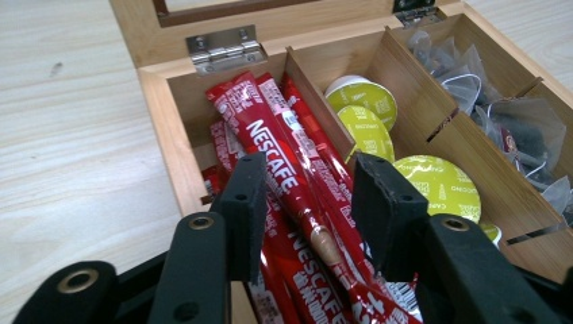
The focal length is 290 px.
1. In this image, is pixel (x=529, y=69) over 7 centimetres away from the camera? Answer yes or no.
Yes
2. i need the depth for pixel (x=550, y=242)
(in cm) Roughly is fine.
Somewhere near 14 centimetres.
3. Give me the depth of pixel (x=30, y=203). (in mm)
I'd say 179 millimetres.
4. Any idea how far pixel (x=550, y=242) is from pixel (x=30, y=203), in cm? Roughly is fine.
Straight line: 29 centimetres.
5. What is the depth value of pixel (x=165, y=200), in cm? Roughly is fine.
Around 19 centimetres.
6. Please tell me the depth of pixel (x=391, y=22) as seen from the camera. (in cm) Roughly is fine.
Close to 19 centimetres.
